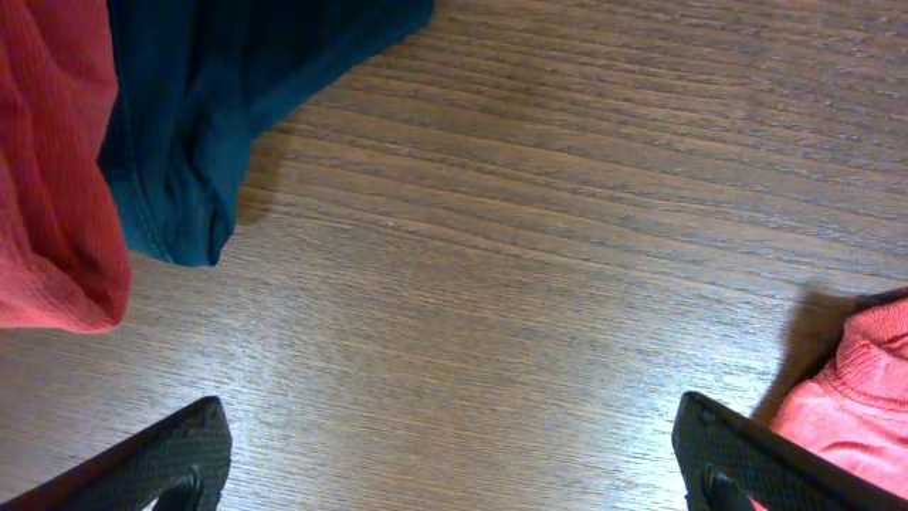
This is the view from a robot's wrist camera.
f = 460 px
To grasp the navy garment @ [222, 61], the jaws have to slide left.
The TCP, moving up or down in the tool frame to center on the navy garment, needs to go 7 centimetres up.
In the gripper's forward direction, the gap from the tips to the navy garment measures 6 centimetres.
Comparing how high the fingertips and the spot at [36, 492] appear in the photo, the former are higher.
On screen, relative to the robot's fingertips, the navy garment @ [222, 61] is higher.
